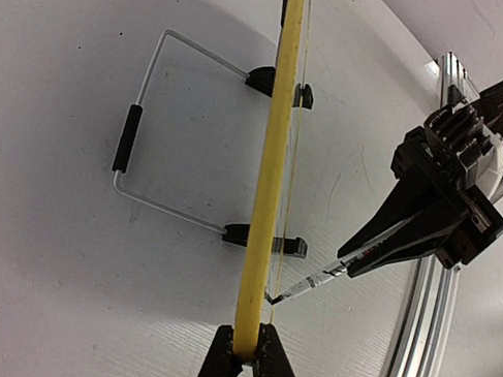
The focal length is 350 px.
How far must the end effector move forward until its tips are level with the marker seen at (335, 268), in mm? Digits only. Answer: 106
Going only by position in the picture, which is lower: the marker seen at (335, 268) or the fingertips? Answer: the fingertips
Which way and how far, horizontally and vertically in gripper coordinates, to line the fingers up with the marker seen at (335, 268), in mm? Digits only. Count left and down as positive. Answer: [-56, 74]
